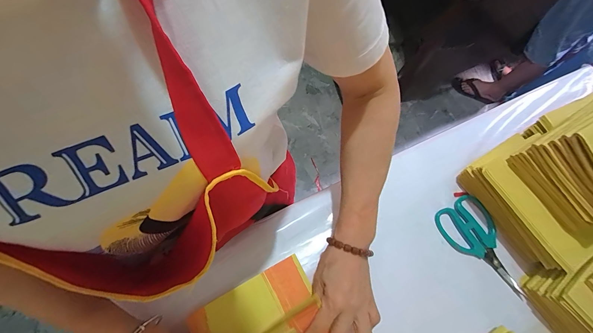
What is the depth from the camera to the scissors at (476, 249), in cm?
40.5
